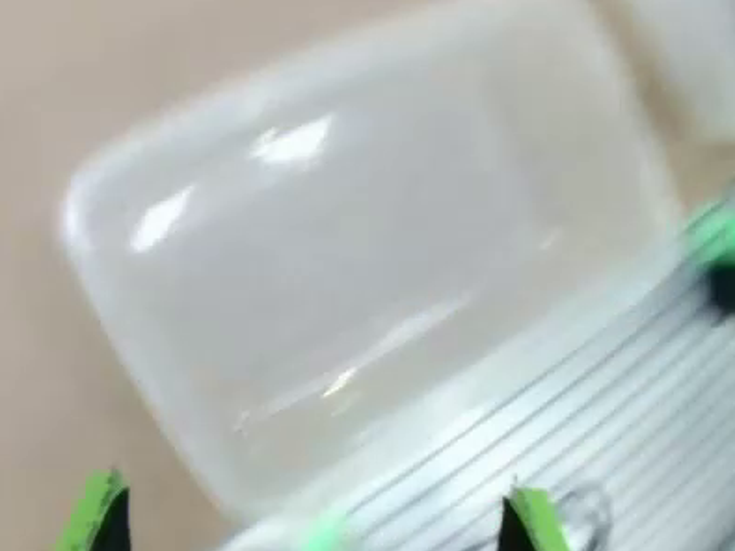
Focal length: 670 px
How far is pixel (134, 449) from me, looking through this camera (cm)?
40 cm

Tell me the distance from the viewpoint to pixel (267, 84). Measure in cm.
42 cm

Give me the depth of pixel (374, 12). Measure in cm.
45 cm

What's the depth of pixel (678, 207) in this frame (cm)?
54 cm

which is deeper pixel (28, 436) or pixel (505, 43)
pixel (505, 43)

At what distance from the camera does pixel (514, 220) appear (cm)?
49 cm

